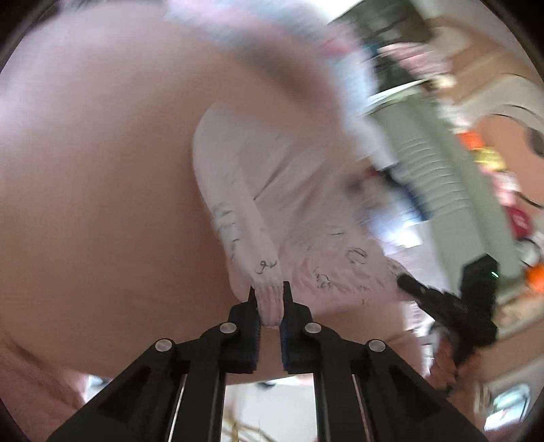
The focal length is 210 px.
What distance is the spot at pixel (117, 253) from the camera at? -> 6.0 inches
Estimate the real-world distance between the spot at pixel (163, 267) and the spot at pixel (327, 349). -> 6.5 inches
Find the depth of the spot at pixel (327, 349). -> 2.8 inches
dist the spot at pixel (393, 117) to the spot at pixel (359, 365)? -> 66.0 inches
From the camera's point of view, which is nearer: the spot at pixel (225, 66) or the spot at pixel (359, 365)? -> The spot at pixel (359, 365)
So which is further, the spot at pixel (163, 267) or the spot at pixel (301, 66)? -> The spot at pixel (301, 66)
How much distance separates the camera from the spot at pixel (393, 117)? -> 46.8 inches
